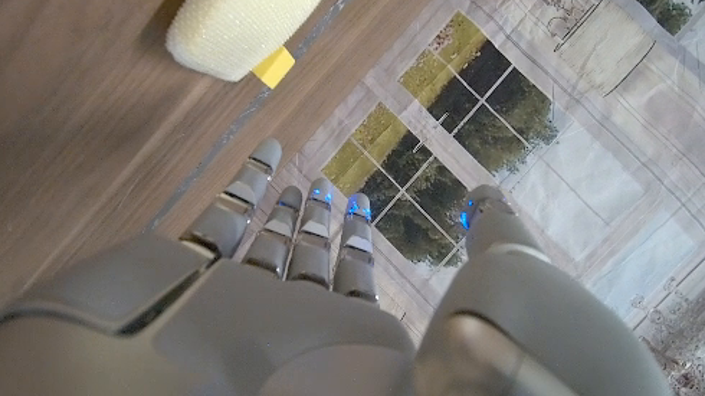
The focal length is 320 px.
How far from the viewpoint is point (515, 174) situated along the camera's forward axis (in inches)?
21.23

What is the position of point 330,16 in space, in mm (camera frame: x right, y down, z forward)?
(-20, -147, 285)

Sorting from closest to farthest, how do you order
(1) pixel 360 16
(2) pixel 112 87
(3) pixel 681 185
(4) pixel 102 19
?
(4) pixel 102 19 < (2) pixel 112 87 < (1) pixel 360 16 < (3) pixel 681 185

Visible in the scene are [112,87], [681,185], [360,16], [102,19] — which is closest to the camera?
[102,19]

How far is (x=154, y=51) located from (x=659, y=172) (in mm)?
697

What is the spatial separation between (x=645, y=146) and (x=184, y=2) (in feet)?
2.18

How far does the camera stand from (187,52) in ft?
0.49

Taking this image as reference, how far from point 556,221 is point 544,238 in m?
0.03

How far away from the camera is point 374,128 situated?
0.55 metres

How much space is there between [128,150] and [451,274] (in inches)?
19.36

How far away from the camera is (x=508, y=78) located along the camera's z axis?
1.772 ft

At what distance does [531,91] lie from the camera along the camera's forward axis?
0.54m

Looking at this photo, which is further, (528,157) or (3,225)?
(528,157)

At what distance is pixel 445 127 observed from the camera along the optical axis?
21.47 inches

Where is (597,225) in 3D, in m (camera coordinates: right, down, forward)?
(0.403, 0.043, 0.534)

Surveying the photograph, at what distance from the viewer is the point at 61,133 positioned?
0.481ft

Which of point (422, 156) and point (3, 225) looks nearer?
point (3, 225)

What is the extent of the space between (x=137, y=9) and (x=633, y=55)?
2.232 feet

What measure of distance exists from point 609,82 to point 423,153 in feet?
1.02

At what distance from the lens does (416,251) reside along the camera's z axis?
55.0cm

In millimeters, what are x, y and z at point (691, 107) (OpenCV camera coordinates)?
(536, -132, 520)

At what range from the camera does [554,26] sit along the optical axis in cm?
53.5

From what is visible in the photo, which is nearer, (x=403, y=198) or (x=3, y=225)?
(x=3, y=225)
